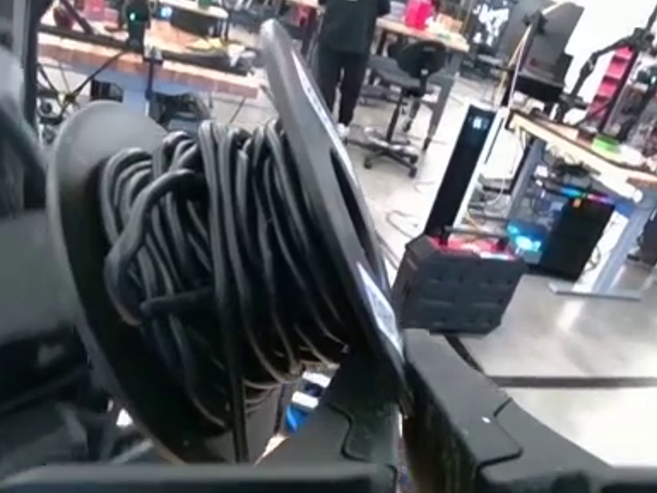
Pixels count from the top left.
Checking: how far is the spot at pixel column 568, row 365 from my camera right now?
Answer:
2.45 meters
Checking: how far is the spot at pixel column 430, row 5 from my camera right now?
Answer:
4.49 meters
Checking: how far is the spot at pixel column 510, row 372 from my camera right now?
Answer:
2.28 meters
